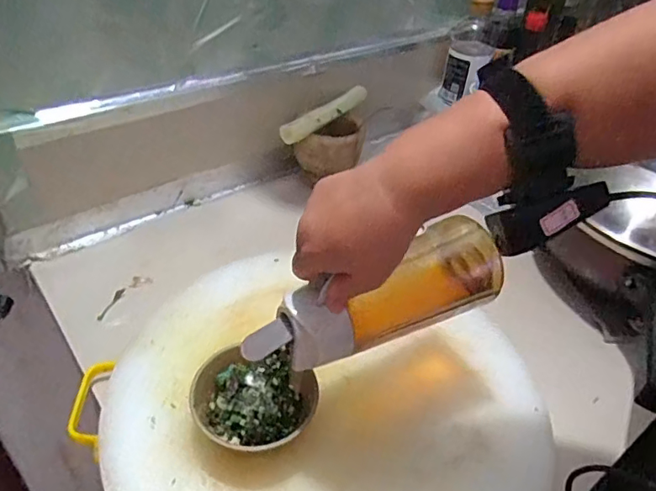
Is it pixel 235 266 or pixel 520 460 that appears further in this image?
pixel 235 266

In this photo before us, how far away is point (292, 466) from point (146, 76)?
48.8cm

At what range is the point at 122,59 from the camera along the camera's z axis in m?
0.628

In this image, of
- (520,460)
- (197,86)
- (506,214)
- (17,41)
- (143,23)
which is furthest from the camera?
(197,86)

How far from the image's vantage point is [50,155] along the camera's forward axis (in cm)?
70.4

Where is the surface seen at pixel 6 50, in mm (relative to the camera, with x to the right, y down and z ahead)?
(-336, -203, 552)

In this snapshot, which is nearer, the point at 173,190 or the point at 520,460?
the point at 520,460

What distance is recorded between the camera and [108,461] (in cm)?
44.0

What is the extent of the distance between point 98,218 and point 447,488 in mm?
541

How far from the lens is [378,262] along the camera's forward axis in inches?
13.60

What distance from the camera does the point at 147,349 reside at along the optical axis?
1.764 ft

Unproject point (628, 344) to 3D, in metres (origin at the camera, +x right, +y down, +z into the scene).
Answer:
(0.350, 0.115, 0.616)

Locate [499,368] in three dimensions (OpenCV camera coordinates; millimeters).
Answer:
(178, 127, 546)

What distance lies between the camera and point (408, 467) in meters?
0.458

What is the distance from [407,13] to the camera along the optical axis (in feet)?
2.889

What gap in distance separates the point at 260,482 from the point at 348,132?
0.516m

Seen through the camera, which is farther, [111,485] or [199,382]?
[199,382]

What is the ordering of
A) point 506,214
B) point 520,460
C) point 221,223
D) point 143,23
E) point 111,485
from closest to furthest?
point 506,214 < point 111,485 < point 520,460 < point 143,23 < point 221,223

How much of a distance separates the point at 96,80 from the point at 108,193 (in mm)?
189

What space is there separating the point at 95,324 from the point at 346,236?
379 millimetres

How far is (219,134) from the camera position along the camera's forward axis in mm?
771

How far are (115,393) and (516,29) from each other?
2.740 feet

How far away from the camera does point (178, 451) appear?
1.489ft
